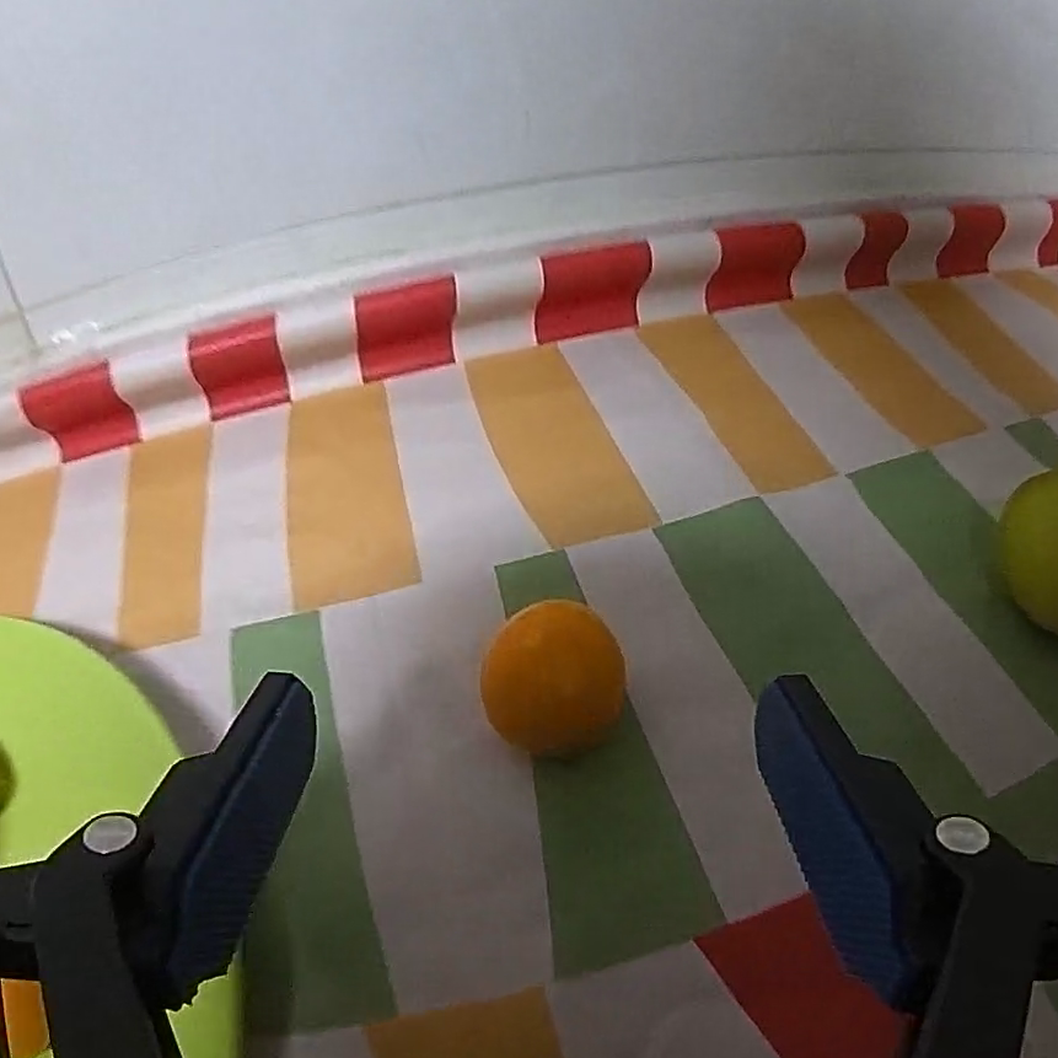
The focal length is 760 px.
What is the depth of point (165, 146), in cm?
23.1
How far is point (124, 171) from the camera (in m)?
0.23
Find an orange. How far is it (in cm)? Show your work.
Position in the image: (553, 665)
Edges: (552, 600), (552, 756)
Apparent size = 756 - 600 = 156 px
Physical size ≈ 3.5 cm
Depth = focal length × physical size / apparent size = 760 × 3.5 / 156 = 17.1 cm
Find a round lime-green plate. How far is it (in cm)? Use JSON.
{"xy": [82, 737], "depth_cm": 15.9}
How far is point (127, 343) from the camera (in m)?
0.26
